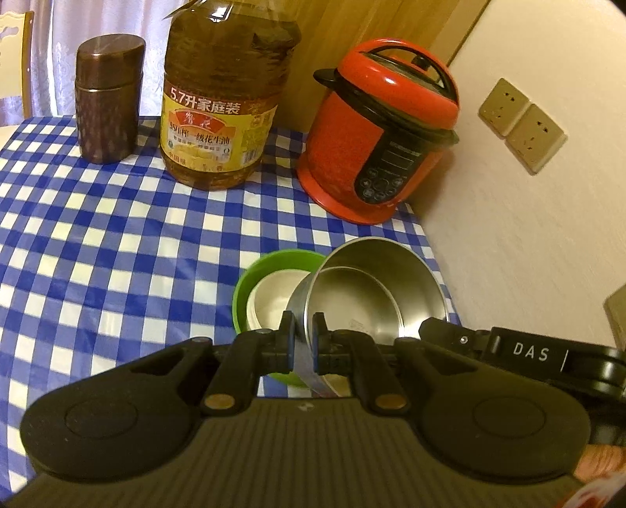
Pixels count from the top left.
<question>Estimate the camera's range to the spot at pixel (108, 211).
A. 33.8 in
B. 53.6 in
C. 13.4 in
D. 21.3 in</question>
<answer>C</answer>
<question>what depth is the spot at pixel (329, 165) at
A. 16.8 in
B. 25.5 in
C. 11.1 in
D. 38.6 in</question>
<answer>A</answer>
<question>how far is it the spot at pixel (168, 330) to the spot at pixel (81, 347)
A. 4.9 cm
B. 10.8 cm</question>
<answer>B</answer>
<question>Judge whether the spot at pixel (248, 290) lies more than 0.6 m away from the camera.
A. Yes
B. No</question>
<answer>B</answer>
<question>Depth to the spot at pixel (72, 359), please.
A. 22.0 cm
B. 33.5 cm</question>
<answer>A</answer>
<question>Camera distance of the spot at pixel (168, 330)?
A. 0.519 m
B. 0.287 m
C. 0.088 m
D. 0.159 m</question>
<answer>B</answer>
